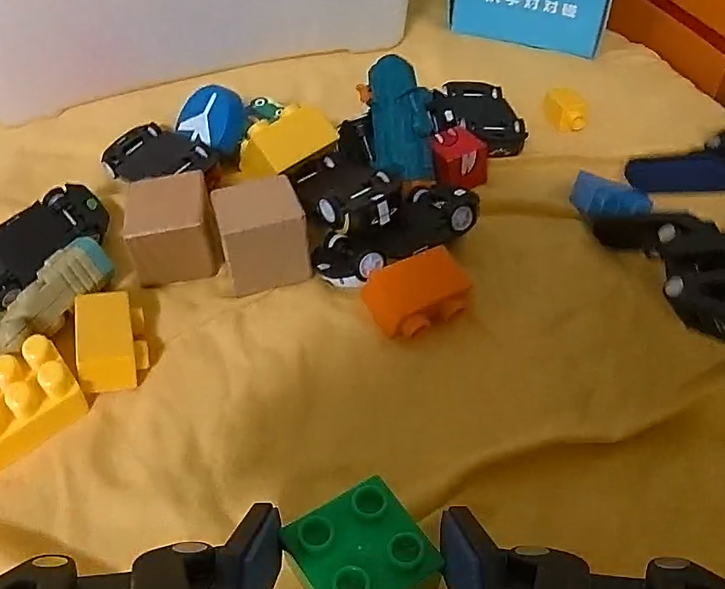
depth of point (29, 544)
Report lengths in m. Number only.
0.152
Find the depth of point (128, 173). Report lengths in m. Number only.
0.251
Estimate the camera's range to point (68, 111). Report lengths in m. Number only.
0.298
